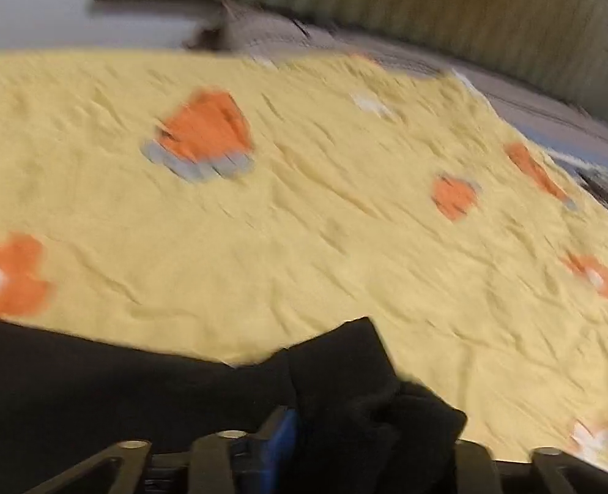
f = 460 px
Operator: What's the camera-distance offset of pixel (196, 99) beyond the bedspread at pixel (358, 245)? Measure in centimeters. No need to be exact.
Robot: Approximately 15 centimeters.
